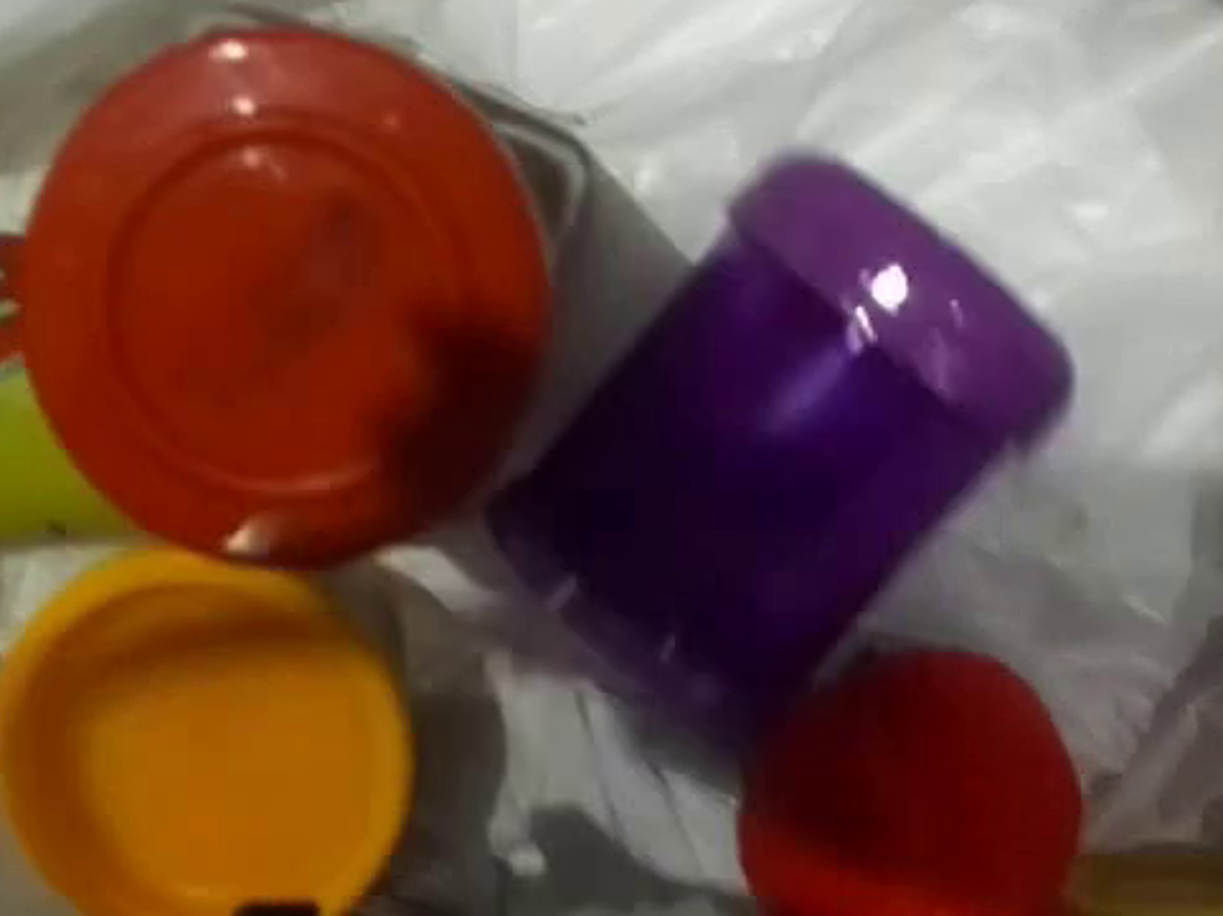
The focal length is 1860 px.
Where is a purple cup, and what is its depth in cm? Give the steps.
Position in the image: (843, 374)
Edges: (584, 641), (956, 246)
Size in the image = √((956 − 584)² + (641 − 246)²) = 543 px
Real size ≈ 6.3 cm
Depth = focal length × real size / size in the image = 1860 × 6.3 / 543 = 21.6 cm
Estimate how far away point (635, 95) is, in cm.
23.9
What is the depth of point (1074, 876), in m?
0.253
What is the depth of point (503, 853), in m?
0.274
